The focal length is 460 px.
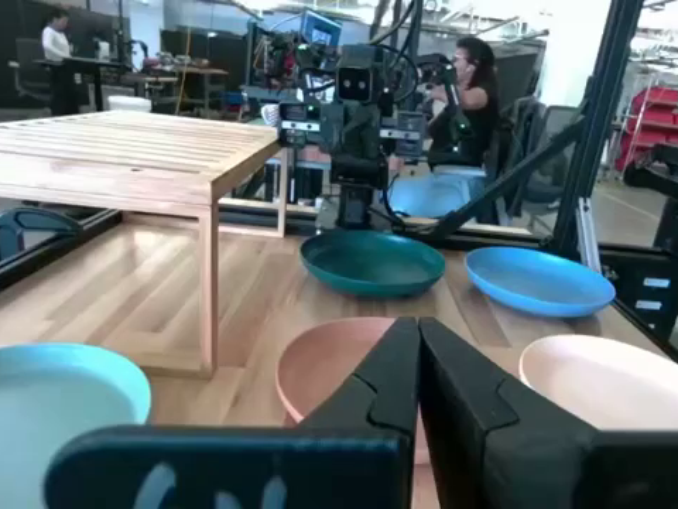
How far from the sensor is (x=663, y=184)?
727mm

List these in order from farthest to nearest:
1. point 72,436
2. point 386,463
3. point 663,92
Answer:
point 663,92 → point 72,436 → point 386,463

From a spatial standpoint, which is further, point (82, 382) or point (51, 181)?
point (82, 382)

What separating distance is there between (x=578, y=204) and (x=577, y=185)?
0.031 meters

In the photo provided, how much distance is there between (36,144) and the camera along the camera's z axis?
1.282 feet

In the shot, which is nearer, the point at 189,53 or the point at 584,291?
the point at 584,291

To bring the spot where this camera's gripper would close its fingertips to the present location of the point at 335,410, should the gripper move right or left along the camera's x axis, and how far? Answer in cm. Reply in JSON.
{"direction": "left", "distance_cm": 2.0}

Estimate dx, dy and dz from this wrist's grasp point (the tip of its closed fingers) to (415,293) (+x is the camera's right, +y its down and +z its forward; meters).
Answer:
(0.078, 0.029, 0.463)

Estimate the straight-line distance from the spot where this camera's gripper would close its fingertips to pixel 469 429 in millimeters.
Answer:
43

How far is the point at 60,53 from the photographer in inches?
171.47

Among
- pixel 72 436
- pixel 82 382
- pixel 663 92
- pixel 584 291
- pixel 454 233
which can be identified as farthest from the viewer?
pixel 663 92

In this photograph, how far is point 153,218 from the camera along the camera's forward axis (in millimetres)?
781

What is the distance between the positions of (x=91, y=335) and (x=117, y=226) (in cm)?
33.1

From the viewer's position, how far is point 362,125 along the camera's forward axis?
0.552 m

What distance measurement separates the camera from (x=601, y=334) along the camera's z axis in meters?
0.520

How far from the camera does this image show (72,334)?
443 millimetres

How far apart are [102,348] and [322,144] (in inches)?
13.01

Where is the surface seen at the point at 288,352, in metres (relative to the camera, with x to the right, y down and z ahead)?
(-0.043, 0.086, 0.408)

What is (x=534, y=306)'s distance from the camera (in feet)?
1.757

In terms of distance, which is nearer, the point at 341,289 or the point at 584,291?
the point at 341,289

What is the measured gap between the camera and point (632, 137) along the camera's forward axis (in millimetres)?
3539

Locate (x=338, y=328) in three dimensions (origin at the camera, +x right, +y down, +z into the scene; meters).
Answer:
(0.000, 0.074, 0.460)

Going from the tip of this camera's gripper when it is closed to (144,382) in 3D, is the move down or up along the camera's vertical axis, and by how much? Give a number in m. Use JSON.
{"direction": "down", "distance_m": 0.075}

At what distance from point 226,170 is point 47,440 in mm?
224

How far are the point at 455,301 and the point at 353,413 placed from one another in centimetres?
53.2

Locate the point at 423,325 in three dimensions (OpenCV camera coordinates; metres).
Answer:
(0.018, 0.015, 0.097)

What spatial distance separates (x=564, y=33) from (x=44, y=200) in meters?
3.924
